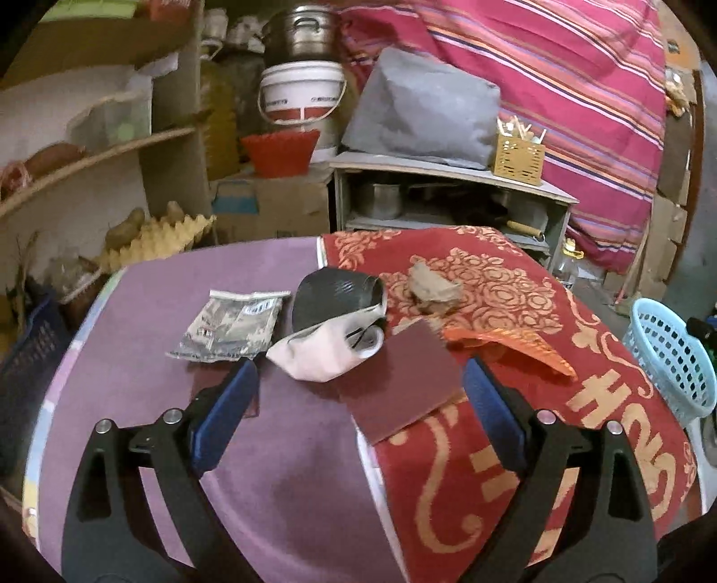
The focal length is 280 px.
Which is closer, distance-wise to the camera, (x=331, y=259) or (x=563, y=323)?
(x=563, y=323)

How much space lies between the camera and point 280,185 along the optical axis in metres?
0.652

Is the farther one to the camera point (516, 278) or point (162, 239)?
point (162, 239)

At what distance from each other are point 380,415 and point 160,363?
0.706ft

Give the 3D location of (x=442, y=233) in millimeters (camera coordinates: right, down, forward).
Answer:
(142, -88, 451)

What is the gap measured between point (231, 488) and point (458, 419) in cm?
17.3

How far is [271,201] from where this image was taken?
673 millimetres

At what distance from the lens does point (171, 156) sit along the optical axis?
0.590m

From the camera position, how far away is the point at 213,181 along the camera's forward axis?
2.185ft

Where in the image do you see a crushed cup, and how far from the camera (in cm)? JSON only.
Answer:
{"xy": [336, 323], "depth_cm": 15.4}

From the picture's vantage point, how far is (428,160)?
30.53 inches

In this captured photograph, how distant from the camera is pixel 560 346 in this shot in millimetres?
239

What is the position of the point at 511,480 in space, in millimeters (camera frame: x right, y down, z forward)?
(108, 137, 136)

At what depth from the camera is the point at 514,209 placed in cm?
83.6

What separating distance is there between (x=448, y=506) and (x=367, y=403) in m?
0.096

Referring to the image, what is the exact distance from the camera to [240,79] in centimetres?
76.9

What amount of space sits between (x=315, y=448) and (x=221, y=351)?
0.360ft

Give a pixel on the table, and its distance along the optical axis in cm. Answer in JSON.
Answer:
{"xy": [134, 314], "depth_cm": 26.9}

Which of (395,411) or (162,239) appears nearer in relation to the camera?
(395,411)
